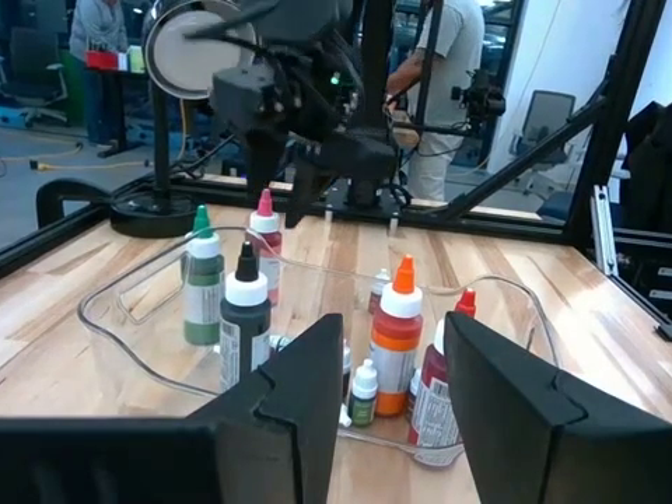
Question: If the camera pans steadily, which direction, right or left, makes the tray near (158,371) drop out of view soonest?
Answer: right

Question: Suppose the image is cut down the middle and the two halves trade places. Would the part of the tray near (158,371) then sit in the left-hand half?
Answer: no

